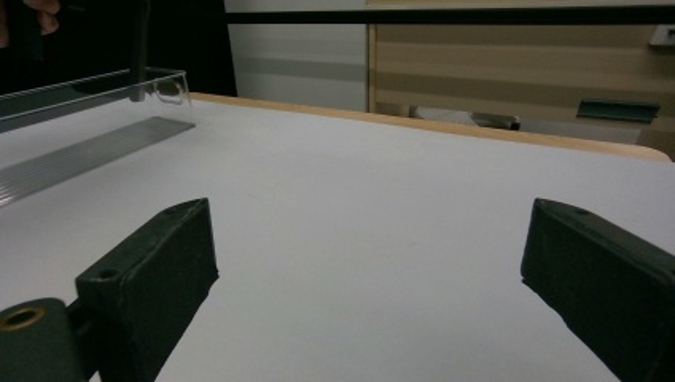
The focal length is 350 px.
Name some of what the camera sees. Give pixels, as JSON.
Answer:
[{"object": "clear tray", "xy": [96, 120]}]

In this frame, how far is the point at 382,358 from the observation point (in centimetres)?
17.4

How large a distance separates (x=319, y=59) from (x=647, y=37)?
1175 millimetres

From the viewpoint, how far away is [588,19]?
2.819 ft

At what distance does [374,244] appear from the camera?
0.822 ft

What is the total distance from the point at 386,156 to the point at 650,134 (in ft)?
4.404

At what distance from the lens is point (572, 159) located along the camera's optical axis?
350 mm

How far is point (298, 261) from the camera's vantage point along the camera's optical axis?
0.783 ft

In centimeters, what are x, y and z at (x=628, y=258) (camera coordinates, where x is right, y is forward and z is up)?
(5.6, 6.6, -1.3)

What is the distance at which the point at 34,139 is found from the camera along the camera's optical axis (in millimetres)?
328

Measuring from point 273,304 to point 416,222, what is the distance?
0.128 meters

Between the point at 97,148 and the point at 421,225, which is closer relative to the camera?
the point at 421,225

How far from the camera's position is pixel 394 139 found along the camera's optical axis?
417mm

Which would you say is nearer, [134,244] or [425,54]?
[134,244]

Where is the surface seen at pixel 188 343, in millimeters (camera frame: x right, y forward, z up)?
(-80, 186, -82)

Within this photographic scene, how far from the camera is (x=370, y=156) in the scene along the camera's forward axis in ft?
1.235

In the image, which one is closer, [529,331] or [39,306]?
[39,306]

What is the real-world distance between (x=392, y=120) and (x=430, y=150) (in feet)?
0.557
